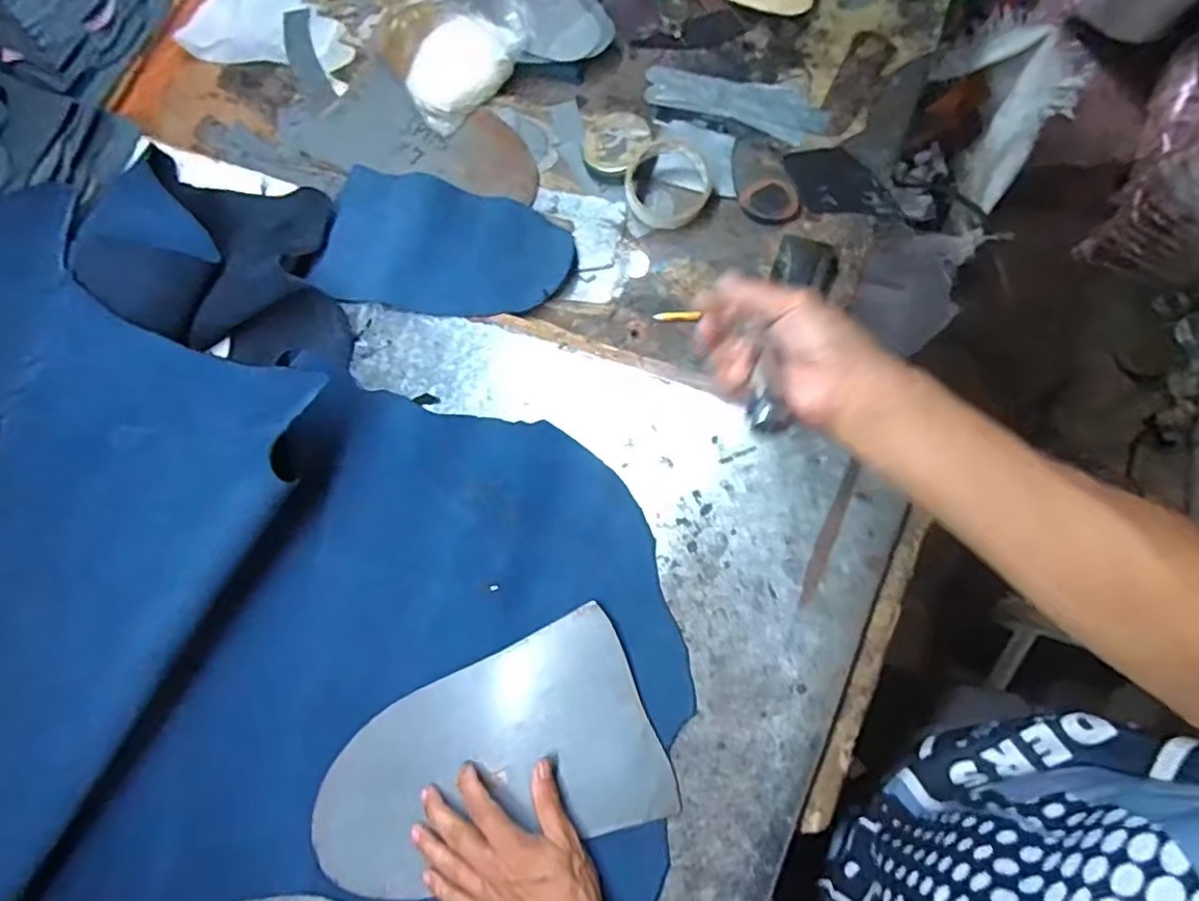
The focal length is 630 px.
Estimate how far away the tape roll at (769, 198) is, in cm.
63.3
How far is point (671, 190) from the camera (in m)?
0.632
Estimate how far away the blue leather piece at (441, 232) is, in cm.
67.4
